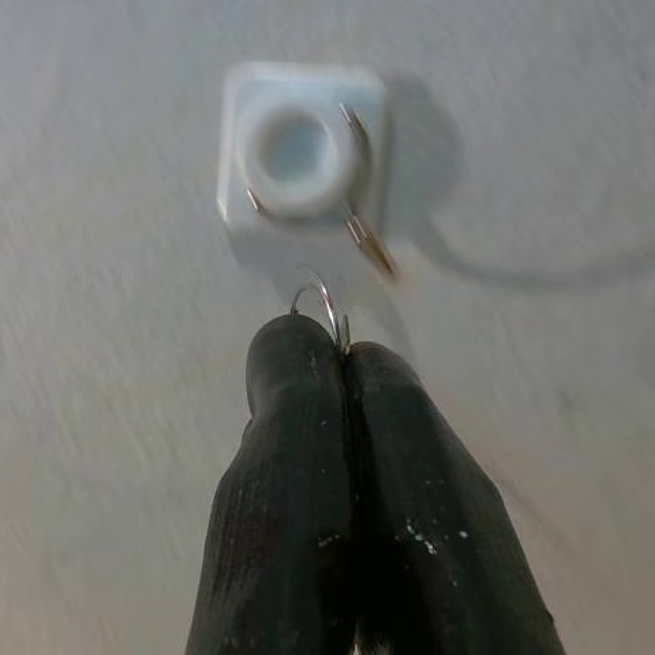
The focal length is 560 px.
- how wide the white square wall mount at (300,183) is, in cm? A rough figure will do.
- About 4 centimeters.
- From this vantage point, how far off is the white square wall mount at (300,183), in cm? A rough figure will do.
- 14 centimeters from the camera.
